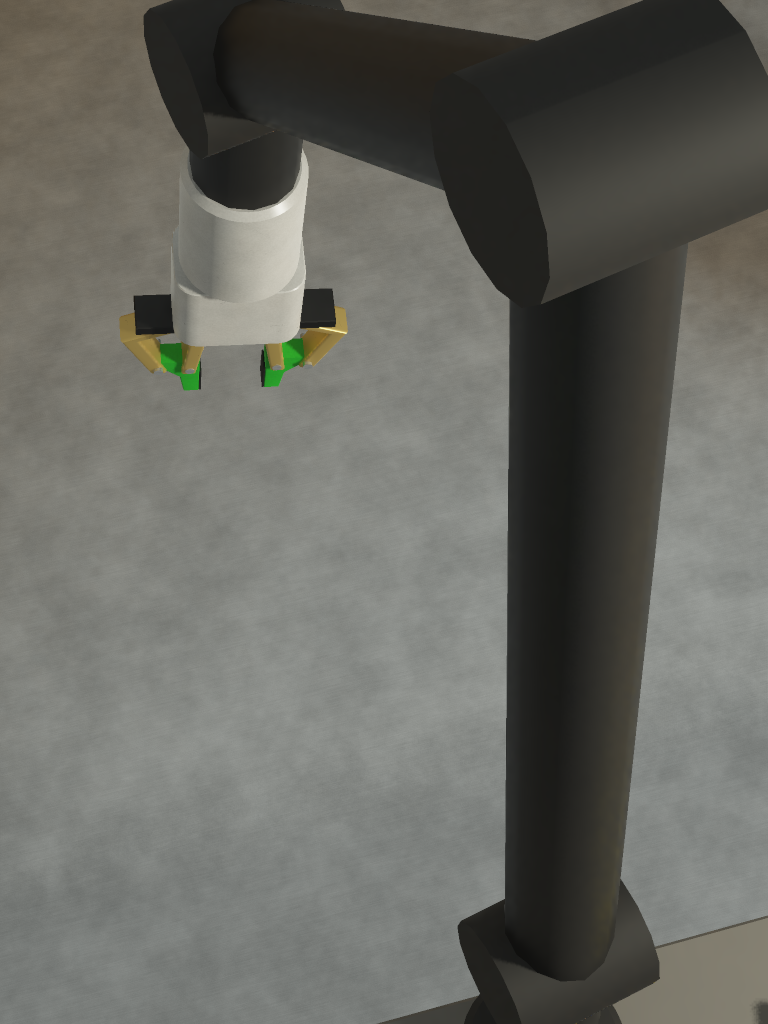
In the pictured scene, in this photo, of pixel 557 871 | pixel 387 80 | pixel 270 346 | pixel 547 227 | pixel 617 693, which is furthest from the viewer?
pixel 270 346

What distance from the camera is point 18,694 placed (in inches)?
78.03

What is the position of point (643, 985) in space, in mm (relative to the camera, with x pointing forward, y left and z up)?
(858, -109, -199)

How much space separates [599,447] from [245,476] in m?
1.577

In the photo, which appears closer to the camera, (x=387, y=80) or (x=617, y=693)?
(x=387, y=80)

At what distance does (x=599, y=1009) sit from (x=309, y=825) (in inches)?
41.83

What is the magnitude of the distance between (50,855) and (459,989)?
0.398 m

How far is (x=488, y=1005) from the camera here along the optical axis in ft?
2.891

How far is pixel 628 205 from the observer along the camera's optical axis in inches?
18.69

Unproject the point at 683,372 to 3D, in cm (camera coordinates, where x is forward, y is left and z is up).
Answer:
(218.9, -32.1, 15.0)

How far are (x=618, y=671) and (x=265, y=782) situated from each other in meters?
1.300

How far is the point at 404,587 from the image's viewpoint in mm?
2043

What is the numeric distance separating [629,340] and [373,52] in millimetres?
137

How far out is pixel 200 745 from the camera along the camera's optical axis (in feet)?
6.392

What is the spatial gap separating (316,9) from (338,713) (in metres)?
1.323

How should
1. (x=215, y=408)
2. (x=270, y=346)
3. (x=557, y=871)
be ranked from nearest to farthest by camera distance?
(x=557, y=871), (x=270, y=346), (x=215, y=408)

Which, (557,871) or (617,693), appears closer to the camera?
(617,693)

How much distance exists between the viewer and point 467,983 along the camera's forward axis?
5.949ft

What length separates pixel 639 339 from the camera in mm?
526

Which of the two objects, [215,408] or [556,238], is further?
[215,408]

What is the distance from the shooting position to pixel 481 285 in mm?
2260

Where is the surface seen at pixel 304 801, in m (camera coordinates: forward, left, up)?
(1.914, 0.075, -0.271)

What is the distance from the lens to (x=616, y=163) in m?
0.470
